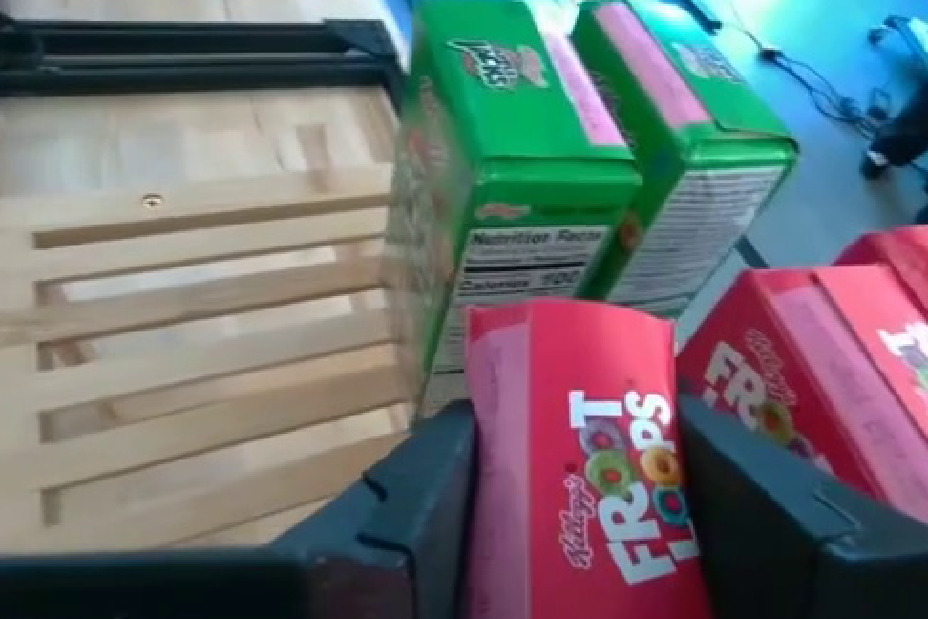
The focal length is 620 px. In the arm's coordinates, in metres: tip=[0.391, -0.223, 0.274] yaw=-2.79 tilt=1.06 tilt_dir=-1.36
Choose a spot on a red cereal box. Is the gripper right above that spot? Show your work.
Red cereal box: pixel (596, 491)
Where the gripper would land: (580, 424)
Offset right in the picture: about -0.005 m (measured in the arm's xy plane; from this camera angle, the point appears right of the landing spot)
Offset up in the picture: about -0.020 m
Picture right, in the arm's axes = (cos(yaw), sin(yaw)) = (cos(-2.79), sin(-2.79)) = (-0.939, -0.344)
Picture up, in the arm's axes = (-sin(yaw), cos(yaw)) = (0.344, -0.939)
Move = offset right * picture right + offset up * picture up = -0.005 * (-0.939, -0.344) + (-0.020) * (0.344, -0.939) = (-0.002, 0.020) m
Goal = tip + move = (0.391, -0.223) + (-0.002, 0.020) = (0.389, -0.203) m
Distance to move = sqrt((-0.002)^2 + 0.020^2) = 0.02010 m
Lined up (within 0.02 m)? 0.02010 >= 0.02, so no
